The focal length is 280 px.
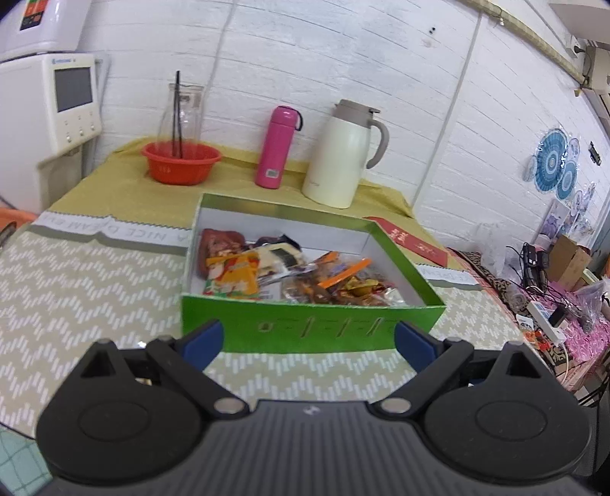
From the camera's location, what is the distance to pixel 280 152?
2.047ft

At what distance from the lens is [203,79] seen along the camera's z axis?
549mm

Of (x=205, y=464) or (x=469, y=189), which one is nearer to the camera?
(x=205, y=464)

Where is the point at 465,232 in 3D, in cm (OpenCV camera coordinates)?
(58.4, -8.4, 98.6)

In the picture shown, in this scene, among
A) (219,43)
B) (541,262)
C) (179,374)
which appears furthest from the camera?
(541,262)

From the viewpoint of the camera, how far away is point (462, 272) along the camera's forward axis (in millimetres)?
580

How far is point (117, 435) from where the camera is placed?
0.04 m

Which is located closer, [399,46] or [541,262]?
[399,46]

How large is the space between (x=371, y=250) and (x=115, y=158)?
24.88 inches

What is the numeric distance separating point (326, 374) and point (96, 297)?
25.4cm

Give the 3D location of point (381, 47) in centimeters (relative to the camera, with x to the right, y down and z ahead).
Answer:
(17.6, -54.0, 58.5)

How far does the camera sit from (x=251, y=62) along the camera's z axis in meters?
0.55

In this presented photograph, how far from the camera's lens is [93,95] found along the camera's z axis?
17.62 inches

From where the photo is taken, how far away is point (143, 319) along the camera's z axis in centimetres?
23.9

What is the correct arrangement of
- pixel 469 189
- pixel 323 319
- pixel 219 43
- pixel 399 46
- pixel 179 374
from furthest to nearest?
pixel 469 189, pixel 399 46, pixel 219 43, pixel 323 319, pixel 179 374

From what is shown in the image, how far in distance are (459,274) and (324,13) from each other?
27.57 inches

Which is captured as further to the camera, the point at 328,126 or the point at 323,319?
the point at 328,126

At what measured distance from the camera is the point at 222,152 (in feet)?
2.14

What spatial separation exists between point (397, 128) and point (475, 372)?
0.77 metres

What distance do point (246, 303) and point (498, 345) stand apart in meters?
0.41

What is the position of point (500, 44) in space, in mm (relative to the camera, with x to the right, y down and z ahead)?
(620, -698, 595)

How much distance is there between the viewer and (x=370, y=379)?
0.27 m

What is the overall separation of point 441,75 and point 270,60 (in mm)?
488
